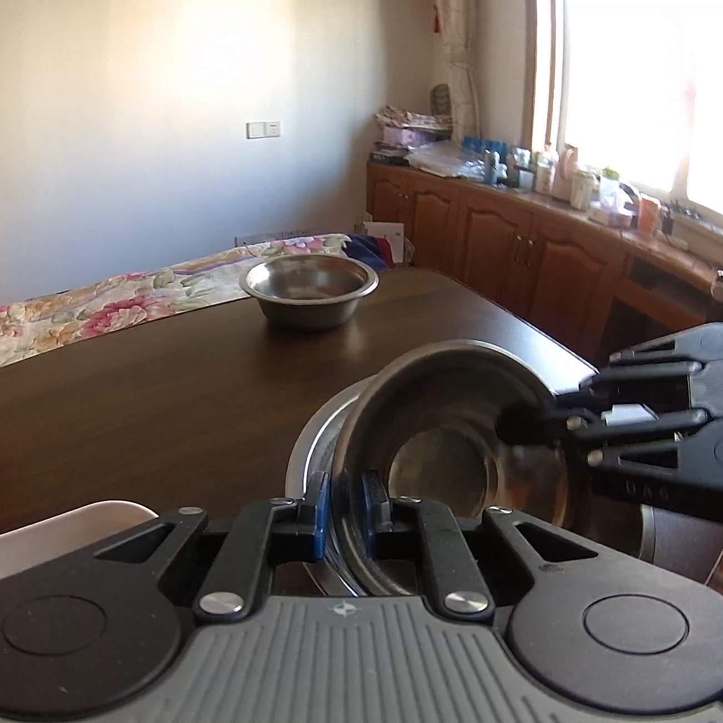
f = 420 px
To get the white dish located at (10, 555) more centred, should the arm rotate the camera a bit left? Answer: Yes.
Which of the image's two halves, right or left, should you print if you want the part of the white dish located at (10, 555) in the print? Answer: Left.
